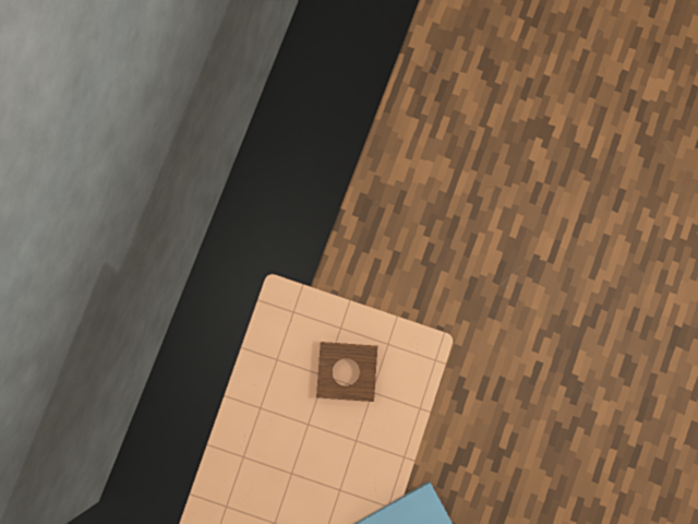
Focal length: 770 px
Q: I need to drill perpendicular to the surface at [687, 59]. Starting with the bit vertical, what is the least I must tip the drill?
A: About 0 deg.
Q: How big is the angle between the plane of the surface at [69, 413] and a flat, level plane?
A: About 90 deg.
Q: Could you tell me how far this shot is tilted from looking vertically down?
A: About 6 deg.
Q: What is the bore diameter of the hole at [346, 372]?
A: About 3 centimetres.
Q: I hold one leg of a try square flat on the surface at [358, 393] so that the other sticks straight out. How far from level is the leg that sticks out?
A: About 90 deg.
